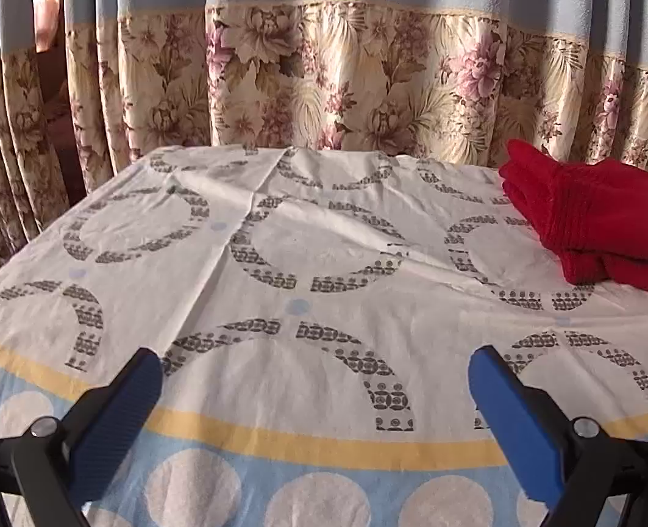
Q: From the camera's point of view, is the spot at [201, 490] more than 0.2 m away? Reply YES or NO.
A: NO
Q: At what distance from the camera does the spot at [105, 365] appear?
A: It's roughly 20.9 cm from the lens.
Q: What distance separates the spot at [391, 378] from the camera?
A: Depth: 21.8 cm.
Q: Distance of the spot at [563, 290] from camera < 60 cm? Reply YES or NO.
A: YES
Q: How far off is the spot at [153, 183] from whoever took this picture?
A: 45.0 cm or so.
